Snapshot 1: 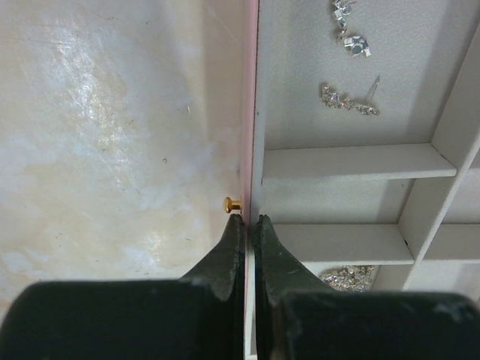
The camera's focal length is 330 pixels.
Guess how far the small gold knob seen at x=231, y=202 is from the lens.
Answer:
Maybe 6.2 in.
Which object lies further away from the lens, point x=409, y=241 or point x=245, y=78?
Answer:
It's point x=409, y=241.
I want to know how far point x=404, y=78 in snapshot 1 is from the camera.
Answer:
About 4.9 in from the camera.
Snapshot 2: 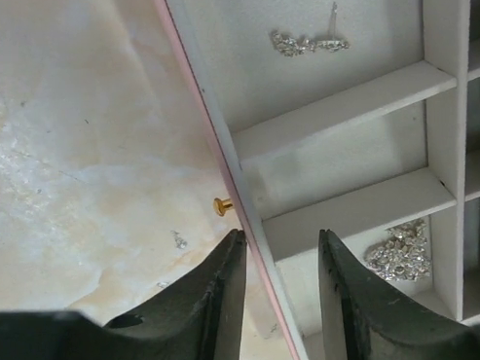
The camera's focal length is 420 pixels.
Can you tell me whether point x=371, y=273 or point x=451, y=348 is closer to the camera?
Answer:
Point x=451, y=348, I think.
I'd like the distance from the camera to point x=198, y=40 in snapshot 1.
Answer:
About 4.8 in.
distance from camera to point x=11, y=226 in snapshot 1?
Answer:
Close to 6.6 in.
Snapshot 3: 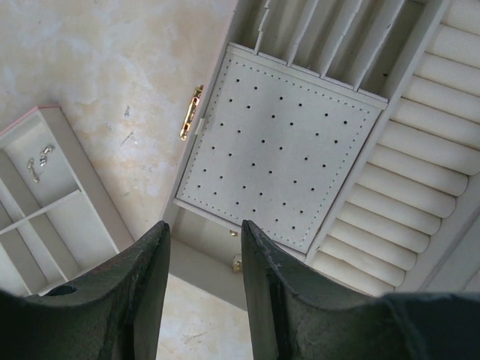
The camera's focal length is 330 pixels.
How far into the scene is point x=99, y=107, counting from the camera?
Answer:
Estimated at 11.8 in.
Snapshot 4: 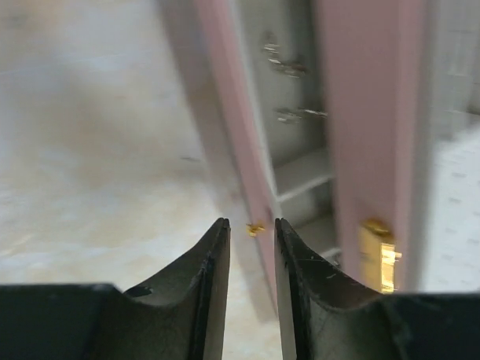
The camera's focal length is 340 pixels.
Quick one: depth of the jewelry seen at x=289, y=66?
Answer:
The depth is 6.0 in.
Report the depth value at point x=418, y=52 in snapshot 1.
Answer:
Roughly 4.7 in.
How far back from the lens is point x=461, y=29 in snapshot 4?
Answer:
Approximately 4.2 in.
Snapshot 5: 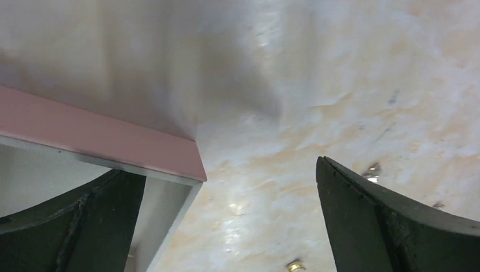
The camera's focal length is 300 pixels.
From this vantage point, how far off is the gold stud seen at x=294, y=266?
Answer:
It's 9.7 in away.
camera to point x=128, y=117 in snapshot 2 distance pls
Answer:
That's 5.9 in.
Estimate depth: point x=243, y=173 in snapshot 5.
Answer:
Approximately 7.1 in.
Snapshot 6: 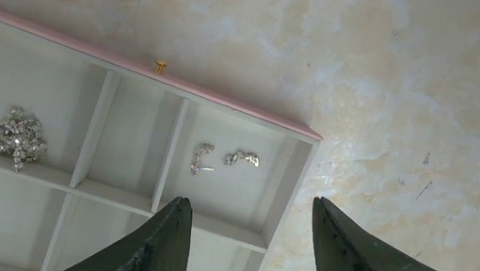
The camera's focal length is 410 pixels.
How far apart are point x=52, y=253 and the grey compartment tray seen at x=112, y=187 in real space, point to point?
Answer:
That's roughly 2.2 in.
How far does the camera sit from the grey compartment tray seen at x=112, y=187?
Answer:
Somewhere near 10.8 in.
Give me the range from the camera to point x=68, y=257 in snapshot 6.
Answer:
The camera is 11.2 in from point x=68, y=257 in snapshot 6.
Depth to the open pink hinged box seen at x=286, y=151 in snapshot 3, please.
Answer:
It's about 8.1 in away.
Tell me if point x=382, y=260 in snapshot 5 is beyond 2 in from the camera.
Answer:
yes
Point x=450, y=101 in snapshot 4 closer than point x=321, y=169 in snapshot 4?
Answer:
yes
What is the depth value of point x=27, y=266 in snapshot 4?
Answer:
Close to 6.2 in.
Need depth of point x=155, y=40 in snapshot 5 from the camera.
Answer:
It's 5.0 in away.
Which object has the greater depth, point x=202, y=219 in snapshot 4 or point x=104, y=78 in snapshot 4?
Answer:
Probably point x=202, y=219 in snapshot 4.
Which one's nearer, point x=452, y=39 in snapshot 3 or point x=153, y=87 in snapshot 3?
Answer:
The closer one is point x=452, y=39 in snapshot 3.
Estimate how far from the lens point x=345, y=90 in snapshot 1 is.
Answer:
Roughly 5.0 in from the viewpoint.
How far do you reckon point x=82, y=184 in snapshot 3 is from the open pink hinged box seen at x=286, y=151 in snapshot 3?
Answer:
8.2 in or so.
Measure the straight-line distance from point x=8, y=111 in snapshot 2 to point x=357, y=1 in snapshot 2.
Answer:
Looks like 4.8 in.
